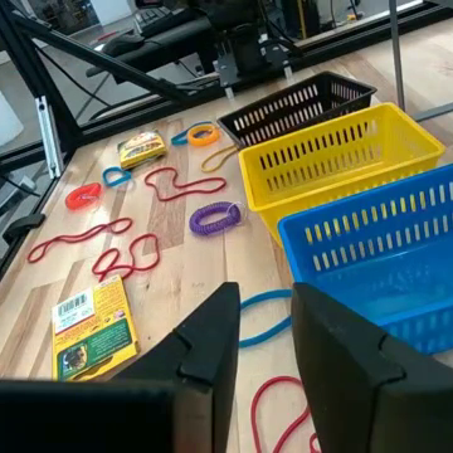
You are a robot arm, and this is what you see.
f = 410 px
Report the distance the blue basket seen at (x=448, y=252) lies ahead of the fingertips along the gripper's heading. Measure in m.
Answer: 0.175 metres or so.
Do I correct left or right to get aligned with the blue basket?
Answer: Easy: right.
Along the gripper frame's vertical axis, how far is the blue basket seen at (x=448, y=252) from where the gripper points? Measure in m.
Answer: You'd move 0.064 metres down.
